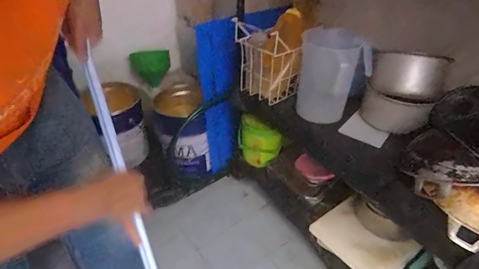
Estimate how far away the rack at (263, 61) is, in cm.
115.9
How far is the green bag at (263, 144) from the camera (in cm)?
138.8
